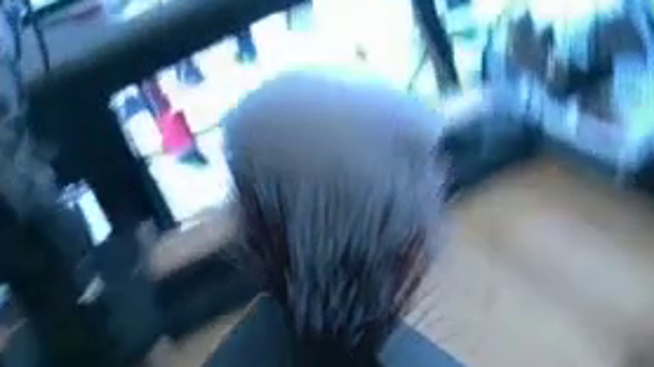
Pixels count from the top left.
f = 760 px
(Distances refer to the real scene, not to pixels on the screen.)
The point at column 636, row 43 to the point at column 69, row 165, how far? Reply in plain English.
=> That's roughly 160.6 cm.
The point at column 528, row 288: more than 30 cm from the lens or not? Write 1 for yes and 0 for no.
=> 1
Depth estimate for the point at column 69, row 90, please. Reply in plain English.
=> That's 86.7 cm.
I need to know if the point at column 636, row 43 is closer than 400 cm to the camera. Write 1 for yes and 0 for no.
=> 1
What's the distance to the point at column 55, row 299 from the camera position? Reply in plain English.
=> That's 50.0 cm.
